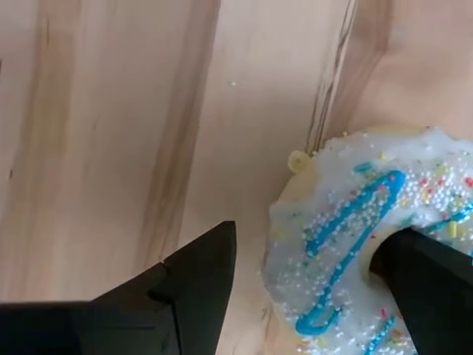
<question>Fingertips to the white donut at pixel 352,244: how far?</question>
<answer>2.5 cm</answer>
